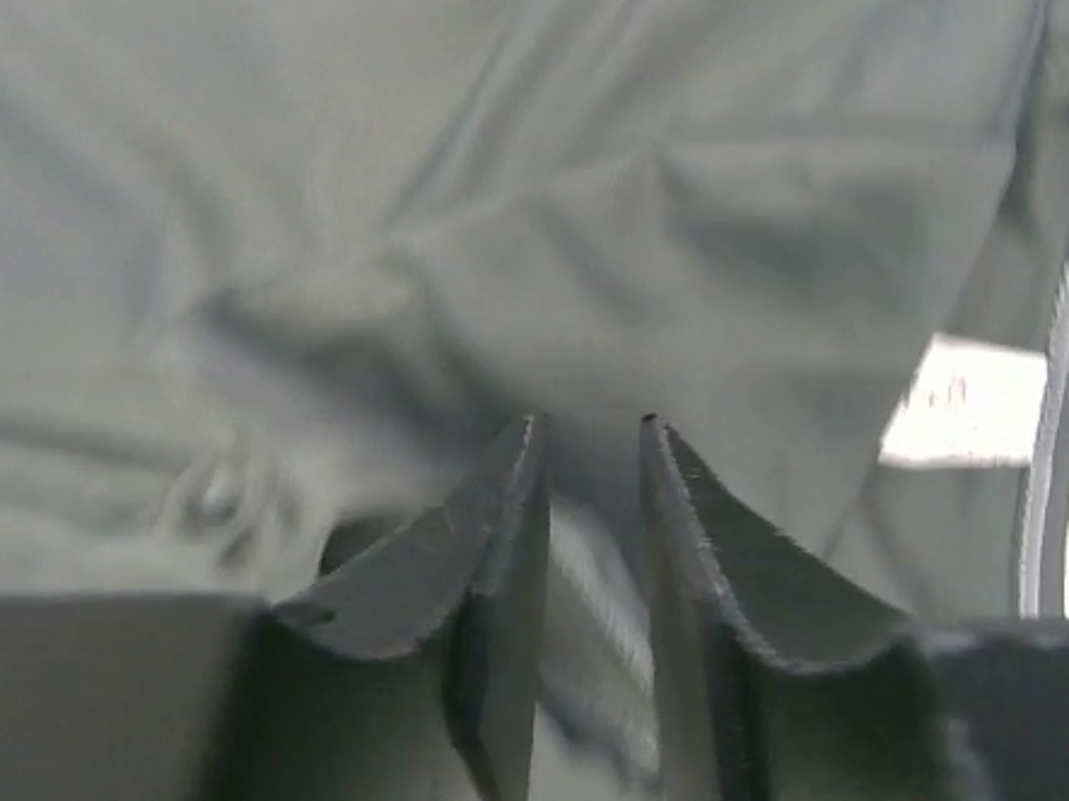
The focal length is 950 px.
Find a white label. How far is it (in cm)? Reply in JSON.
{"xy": [971, 411], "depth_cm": 20.0}
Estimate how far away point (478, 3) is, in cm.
20.2
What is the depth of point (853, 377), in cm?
20.3
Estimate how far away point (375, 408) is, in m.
0.226
